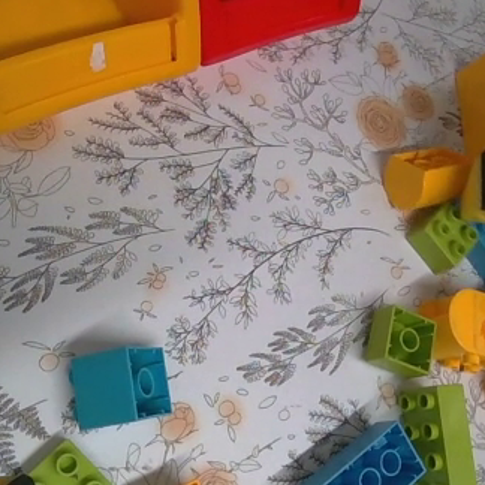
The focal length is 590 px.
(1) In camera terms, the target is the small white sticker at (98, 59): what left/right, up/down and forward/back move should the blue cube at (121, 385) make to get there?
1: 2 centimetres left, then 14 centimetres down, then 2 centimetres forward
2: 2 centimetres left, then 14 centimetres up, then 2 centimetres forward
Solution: 2
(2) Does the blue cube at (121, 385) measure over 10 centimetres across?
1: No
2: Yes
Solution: 1
